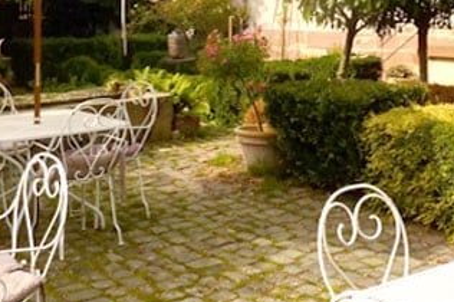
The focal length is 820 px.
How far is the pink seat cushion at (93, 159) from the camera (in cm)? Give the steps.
Opposite edges: (66, 164), (116, 156)
Real size ≈ 35.0 cm
Size in pixels = √((116 - 66)² + (164 - 156)²) = 51 px
Distance = focal length · real size / size in pixels = 820 · 35.0 / 51 = 562.7 cm
